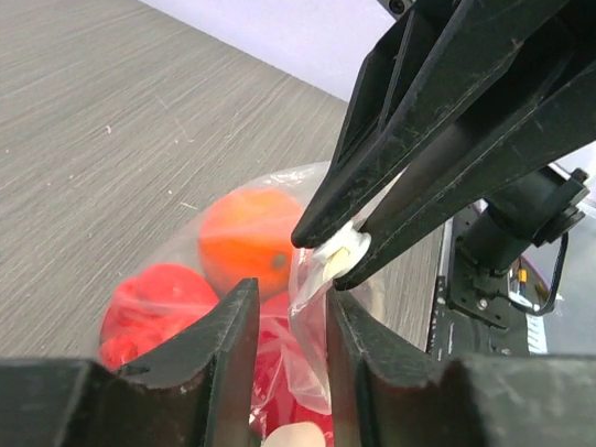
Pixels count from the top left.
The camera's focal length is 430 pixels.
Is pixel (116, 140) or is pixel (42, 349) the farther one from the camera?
Pixel (116, 140) is farther.

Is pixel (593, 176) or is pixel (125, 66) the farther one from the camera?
Pixel (125, 66) is farther.

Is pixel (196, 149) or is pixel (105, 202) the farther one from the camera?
Pixel (196, 149) is farther.

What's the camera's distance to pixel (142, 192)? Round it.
Somewhere near 42cm.

